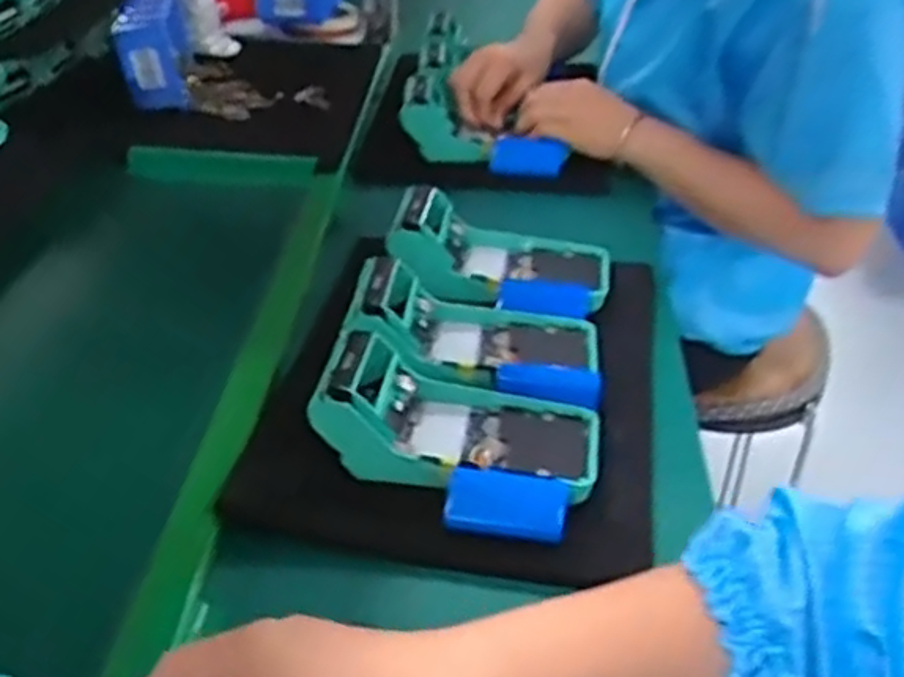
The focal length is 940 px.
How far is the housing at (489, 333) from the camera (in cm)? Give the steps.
Edges: (353, 298), (601, 379)
Actual size: about 18.1 cm
Apparent size = sqrt((601 - 353)^2 + (379 - 298)^2) = 261 px
Distance from the camera = focal length * actual size / apparent size = 940 * 18.1 / 261 = 65.2 cm
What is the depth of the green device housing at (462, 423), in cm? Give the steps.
Edges: (315, 387), (593, 486)
Actual size: about 18.1 cm
Apparent size = sqrt((593 - 315)^2 + (486 - 387)^2) = 295 px
Distance from the camera = focal length * actual size / apparent size = 940 * 18.1 / 295 = 57.7 cm
